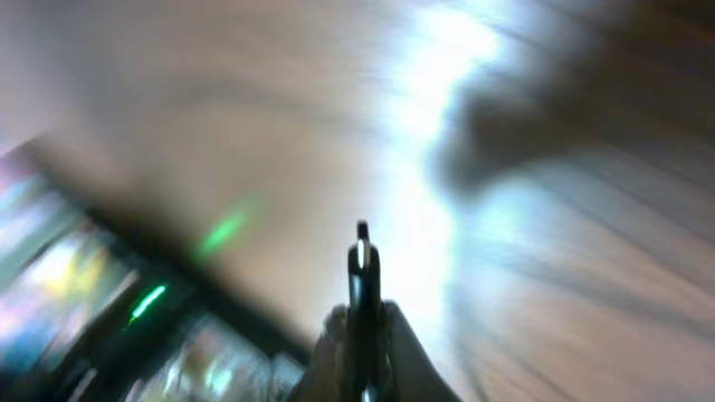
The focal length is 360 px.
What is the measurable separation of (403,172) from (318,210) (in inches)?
2.13

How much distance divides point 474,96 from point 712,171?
47 mm

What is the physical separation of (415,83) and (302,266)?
0.137m

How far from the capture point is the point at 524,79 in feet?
0.252

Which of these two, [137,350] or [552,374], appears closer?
[552,374]

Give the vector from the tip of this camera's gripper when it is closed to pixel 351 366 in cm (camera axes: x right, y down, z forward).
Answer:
(0.0, -0.4, -2.8)

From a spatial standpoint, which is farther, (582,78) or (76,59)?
(76,59)

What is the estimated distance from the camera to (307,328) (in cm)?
25.6

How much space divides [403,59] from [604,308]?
0.090 m

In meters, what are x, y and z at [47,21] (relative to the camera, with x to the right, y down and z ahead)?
(-0.165, -0.096, 0.194)

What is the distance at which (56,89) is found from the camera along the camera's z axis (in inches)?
10.13

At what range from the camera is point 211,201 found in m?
0.220

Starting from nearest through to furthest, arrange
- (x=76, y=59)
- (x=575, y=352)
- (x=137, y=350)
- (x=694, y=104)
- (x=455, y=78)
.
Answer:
1. (x=694, y=104)
2. (x=455, y=78)
3. (x=575, y=352)
4. (x=76, y=59)
5. (x=137, y=350)

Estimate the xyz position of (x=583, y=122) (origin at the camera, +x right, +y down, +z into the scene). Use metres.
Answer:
(0.048, -0.016, 0.076)

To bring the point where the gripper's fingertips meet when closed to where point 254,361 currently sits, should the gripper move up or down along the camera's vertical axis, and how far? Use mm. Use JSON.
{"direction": "down", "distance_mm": 80}

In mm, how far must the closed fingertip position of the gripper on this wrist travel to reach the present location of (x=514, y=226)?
54

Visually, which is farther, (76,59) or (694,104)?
(76,59)

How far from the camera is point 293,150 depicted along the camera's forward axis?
0.459 feet

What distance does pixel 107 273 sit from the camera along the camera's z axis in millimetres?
297

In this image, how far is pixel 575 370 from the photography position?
0.415ft

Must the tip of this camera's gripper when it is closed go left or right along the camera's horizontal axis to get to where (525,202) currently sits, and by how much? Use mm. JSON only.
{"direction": "right", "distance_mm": 46}

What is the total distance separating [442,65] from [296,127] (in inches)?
2.42

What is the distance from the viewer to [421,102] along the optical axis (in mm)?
95

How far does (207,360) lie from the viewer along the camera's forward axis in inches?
10.20

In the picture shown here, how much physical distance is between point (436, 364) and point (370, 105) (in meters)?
0.144

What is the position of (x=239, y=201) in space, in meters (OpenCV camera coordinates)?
(-0.062, 0.001, 0.198)

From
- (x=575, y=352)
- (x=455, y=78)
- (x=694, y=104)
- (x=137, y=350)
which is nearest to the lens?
(x=694, y=104)
